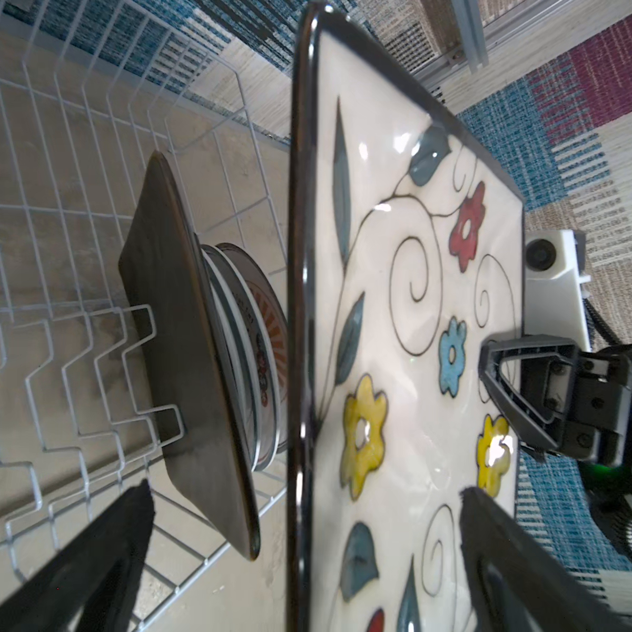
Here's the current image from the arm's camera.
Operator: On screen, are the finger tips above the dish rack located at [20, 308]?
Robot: Nope.
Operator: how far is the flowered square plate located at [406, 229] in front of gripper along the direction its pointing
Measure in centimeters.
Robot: About 6.2 centimeters, forward only.
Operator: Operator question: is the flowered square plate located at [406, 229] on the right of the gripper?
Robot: yep
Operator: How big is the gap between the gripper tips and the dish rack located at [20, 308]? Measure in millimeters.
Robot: Close to 307 millimeters.
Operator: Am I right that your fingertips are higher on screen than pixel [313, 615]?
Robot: Yep.
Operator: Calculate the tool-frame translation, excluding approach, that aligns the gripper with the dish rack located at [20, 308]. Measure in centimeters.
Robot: To center the dish rack located at [20, 308] on the tool axis, the gripper moves 22.9 centimeters left and 4.4 centimeters down.
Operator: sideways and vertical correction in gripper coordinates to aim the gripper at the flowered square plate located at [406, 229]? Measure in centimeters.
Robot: Move the gripper 3.8 centimeters right and 5.4 centimeters up.
